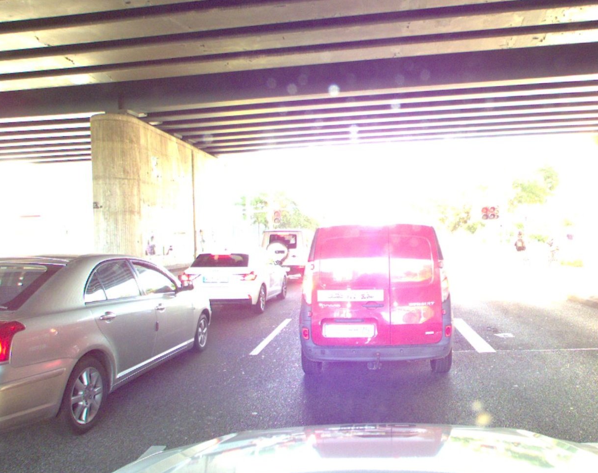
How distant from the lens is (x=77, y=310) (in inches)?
167

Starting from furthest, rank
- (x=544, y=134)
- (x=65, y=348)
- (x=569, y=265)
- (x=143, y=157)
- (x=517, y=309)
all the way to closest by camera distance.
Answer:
(x=569, y=265)
(x=544, y=134)
(x=143, y=157)
(x=517, y=309)
(x=65, y=348)

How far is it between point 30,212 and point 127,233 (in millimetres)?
62377

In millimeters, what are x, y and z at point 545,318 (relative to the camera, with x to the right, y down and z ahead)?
(4734, 1549, 8508)

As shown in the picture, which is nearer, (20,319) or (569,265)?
(20,319)

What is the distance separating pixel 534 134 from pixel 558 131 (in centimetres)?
91

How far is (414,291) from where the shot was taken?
5063 millimetres

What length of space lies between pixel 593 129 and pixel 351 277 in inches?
628

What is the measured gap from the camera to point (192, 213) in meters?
17.5

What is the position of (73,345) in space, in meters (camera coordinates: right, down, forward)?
(-1.74, 0.86, 4.10)

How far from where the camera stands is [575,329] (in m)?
7.45

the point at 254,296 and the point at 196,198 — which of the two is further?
the point at 196,198

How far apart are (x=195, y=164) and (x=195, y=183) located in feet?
2.13

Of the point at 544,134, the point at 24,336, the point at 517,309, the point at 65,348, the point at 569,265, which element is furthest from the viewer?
the point at 569,265

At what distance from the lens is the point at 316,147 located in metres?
19.6

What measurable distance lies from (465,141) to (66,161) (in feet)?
57.3

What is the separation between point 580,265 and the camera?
720 inches

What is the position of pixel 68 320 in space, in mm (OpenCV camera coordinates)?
(-1746, 645, 4036)

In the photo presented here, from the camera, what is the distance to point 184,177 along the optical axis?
1679cm

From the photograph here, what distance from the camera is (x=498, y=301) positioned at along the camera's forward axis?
36.3 feet

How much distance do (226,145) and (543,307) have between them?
43.0 feet

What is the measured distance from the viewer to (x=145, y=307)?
5.19 metres

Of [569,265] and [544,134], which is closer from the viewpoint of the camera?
[544,134]
